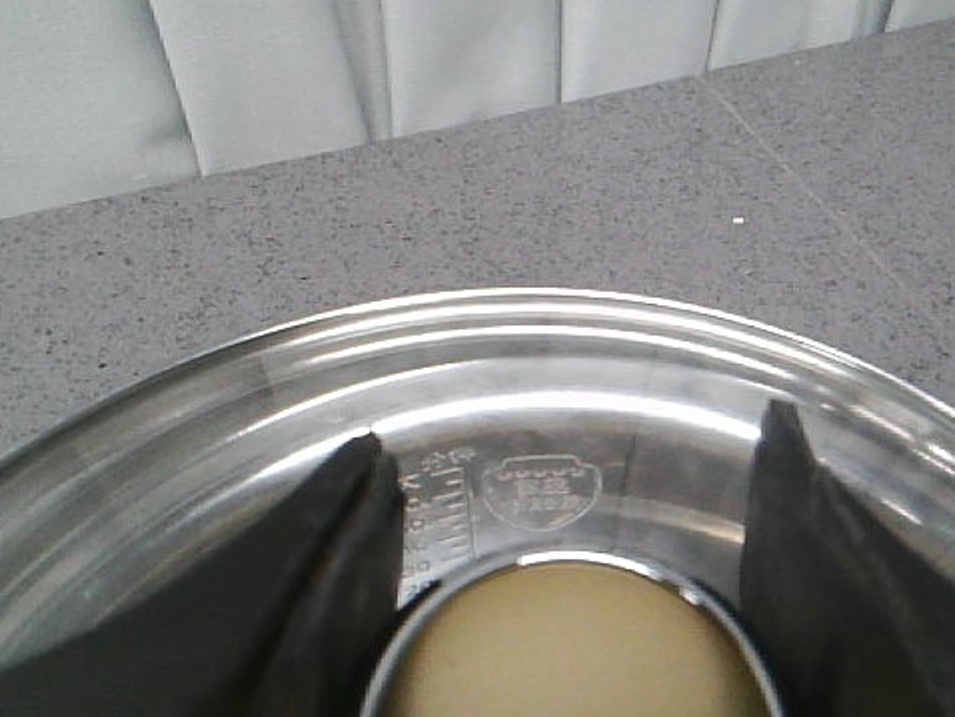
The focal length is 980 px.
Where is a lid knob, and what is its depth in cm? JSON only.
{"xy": [576, 702], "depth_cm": 9.3}
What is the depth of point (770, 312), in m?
0.424
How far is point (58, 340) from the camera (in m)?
0.396
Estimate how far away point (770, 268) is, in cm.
44.4
